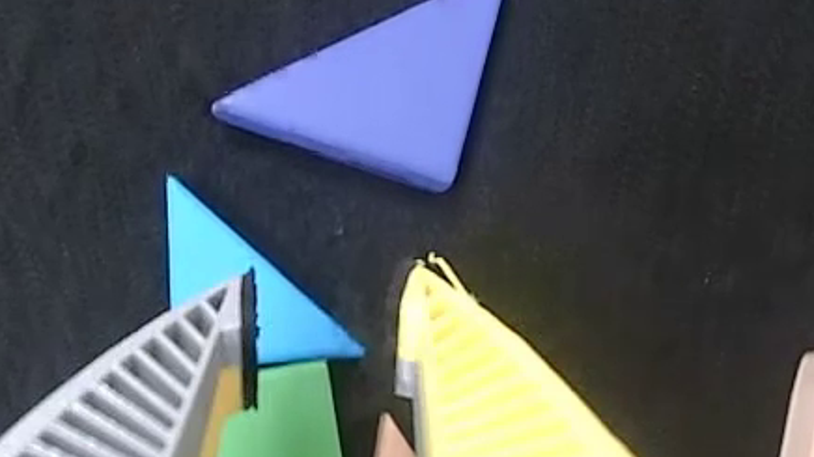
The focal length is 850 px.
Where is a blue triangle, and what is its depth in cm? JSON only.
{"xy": [381, 103], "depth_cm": 16.3}
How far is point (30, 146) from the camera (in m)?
0.163
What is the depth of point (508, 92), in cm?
17.4
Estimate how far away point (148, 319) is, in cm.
15.6
